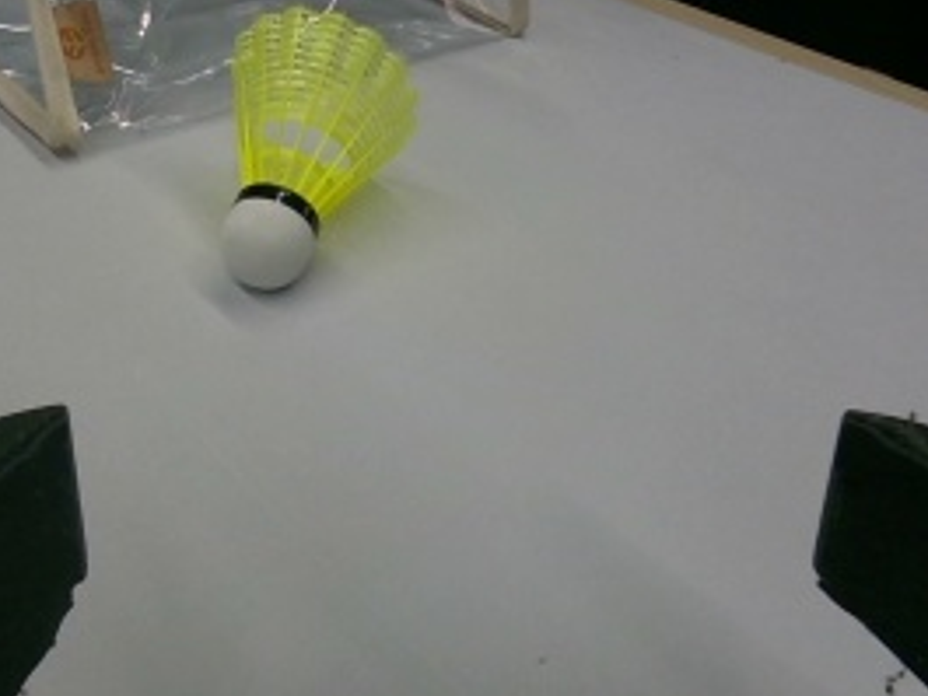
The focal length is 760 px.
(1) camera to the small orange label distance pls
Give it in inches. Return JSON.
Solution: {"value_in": 11.1}
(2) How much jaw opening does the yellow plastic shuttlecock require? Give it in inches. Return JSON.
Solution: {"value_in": 2.0}
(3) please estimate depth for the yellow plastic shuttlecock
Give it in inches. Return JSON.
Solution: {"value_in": 8.9}
